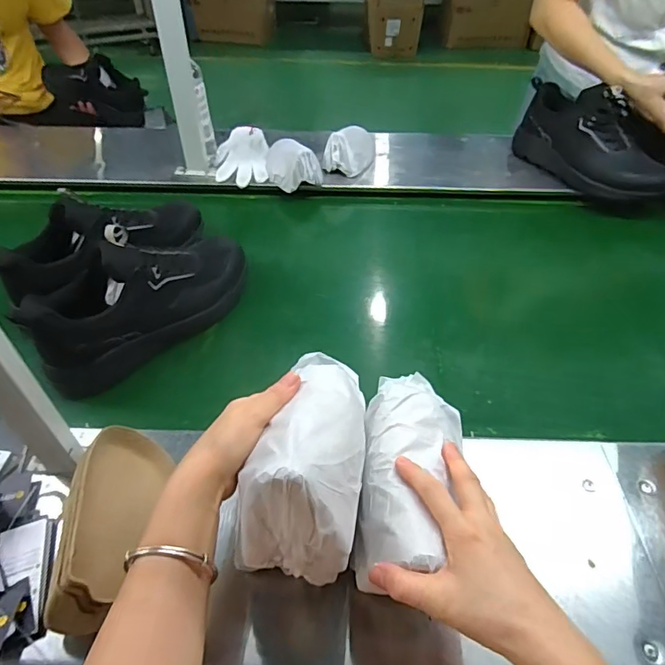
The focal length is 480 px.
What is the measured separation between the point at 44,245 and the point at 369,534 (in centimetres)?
59.7

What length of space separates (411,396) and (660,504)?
30.5cm

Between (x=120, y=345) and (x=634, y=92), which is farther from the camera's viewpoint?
(x=634, y=92)

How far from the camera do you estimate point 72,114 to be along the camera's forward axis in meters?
1.343

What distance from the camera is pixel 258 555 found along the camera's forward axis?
13.48 inches

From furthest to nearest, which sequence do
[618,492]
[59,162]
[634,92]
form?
1. [59,162]
2. [634,92]
3. [618,492]

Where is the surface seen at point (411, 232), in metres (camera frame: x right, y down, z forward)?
(0.157, -0.199, 0.959)

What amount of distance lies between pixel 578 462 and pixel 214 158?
84.3cm

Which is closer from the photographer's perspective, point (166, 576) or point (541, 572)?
point (166, 576)

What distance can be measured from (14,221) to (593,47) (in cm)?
120.5

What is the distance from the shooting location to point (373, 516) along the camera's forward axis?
15.16 inches

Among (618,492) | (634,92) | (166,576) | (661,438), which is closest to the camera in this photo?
(166,576)

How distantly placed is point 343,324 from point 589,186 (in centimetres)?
55.0

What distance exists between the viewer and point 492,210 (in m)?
0.932

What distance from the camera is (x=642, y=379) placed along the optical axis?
66.8cm

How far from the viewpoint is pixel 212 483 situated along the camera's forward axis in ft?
1.241

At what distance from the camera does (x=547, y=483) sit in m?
0.539

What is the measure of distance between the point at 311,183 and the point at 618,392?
62.4 centimetres

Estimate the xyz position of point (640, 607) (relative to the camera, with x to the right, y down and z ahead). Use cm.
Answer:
(28.0, 24.9, 43.7)

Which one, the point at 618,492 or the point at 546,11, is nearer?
the point at 618,492

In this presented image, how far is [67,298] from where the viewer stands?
61.6 centimetres

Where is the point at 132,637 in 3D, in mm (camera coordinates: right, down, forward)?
(-127, 194, 306)

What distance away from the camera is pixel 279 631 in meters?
0.487
